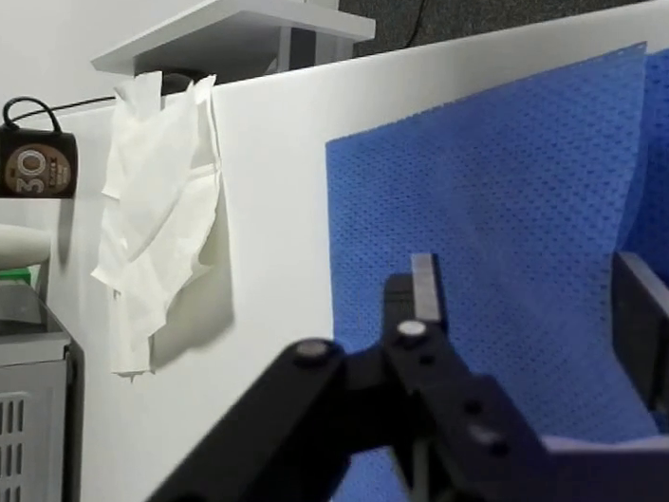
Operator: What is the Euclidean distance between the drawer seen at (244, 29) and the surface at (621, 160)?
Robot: 0.575 meters.
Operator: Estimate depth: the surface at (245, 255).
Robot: 0.424 meters.
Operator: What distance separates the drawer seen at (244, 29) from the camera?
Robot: 0.681 meters.
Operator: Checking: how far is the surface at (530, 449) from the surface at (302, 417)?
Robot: 0.036 meters.
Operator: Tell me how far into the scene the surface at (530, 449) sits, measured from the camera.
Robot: 0.086 meters.
